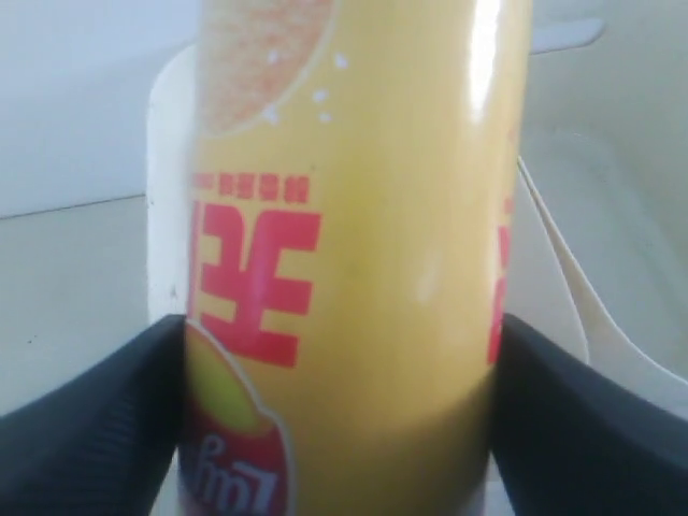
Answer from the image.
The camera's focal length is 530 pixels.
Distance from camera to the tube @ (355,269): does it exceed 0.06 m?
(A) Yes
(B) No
A
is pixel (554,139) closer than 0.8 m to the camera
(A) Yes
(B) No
A
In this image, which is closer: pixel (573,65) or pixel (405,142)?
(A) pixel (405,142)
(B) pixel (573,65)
A
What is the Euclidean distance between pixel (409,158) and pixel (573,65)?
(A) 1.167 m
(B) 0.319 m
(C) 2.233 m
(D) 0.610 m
B
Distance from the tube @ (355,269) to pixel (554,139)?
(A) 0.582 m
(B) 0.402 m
B
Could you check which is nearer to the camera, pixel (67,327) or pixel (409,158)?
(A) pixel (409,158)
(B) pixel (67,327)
A
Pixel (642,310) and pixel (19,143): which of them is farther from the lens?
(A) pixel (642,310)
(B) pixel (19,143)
A
